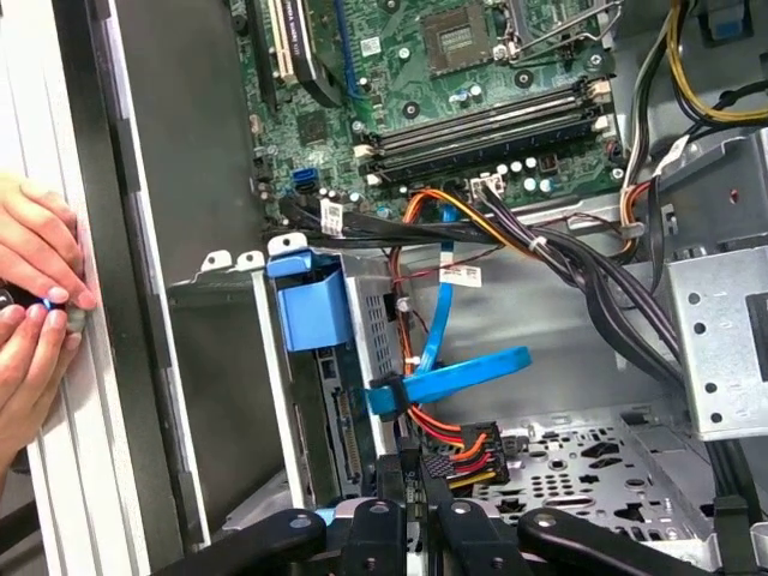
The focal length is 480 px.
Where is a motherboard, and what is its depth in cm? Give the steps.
Location: (382, 99)
Endpoints: (250, 112), (612, 112)
Apparent size = 612 - 250 = 362 px
True size ≈ 24.8 cm
Distance = focal length * true size / apparent size = 480 * 24.8 / 362 = 32.9 cm
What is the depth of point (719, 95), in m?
0.288
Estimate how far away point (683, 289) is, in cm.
15.8
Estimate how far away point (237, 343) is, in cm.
28.9
